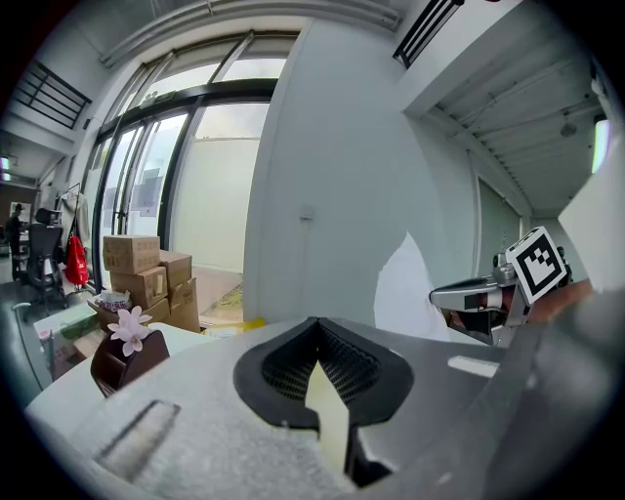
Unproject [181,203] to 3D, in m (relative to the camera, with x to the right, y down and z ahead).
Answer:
(-1.256, -0.418, 1.097)

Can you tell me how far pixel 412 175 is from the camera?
101.7 centimetres

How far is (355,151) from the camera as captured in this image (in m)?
0.945

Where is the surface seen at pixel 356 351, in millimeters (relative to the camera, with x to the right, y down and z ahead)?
(23, 55, 67)

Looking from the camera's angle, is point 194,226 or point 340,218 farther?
point 194,226

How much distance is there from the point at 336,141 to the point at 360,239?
733 mm

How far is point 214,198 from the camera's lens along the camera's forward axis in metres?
1.135

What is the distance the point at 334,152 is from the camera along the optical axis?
0.924m

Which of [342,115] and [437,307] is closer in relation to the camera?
[437,307]

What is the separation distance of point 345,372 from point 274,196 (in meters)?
0.942

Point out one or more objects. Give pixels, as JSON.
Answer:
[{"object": "folder", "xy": [328, 414]}, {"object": "sheet", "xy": [404, 293]}]

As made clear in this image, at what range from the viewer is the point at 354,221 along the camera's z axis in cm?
96.0

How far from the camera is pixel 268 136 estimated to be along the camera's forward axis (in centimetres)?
84.5

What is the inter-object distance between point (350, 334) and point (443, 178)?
174.8 cm

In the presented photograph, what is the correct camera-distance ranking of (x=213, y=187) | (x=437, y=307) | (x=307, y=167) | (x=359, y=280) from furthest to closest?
(x=213, y=187)
(x=359, y=280)
(x=307, y=167)
(x=437, y=307)

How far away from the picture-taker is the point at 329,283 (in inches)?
37.60

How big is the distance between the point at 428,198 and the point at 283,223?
47.59 inches

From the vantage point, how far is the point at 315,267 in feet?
3.079
